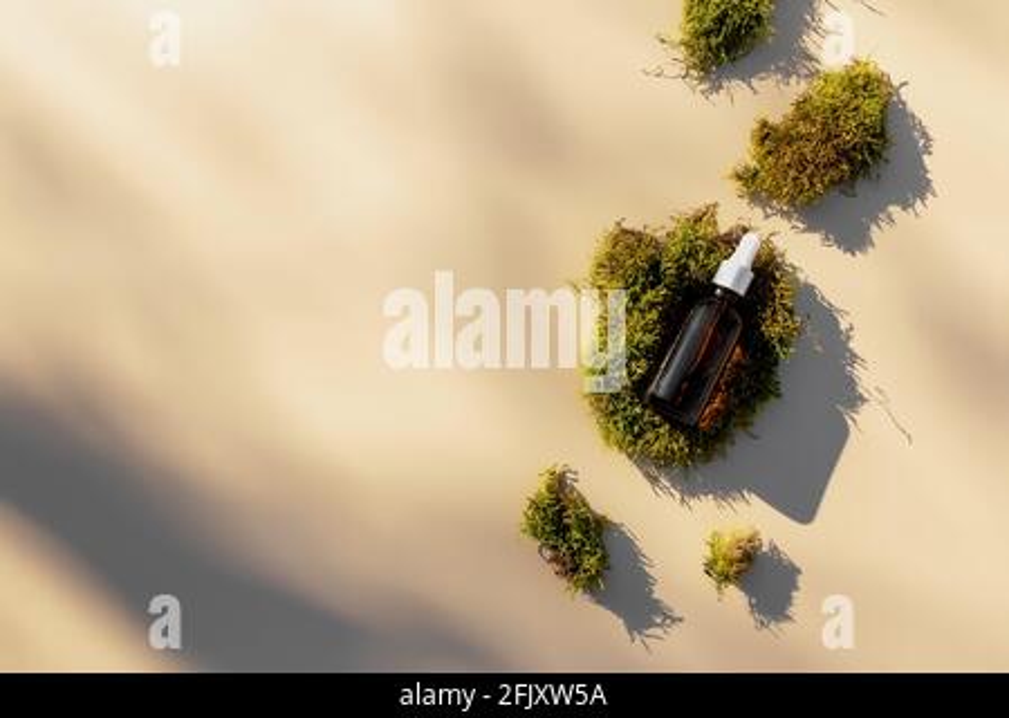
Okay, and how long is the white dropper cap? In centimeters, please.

3.0 cm

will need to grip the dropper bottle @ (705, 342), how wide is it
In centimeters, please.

2.8 cm

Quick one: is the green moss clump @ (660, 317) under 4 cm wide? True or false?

false

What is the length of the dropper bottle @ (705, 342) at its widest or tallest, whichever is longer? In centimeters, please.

9.9 cm

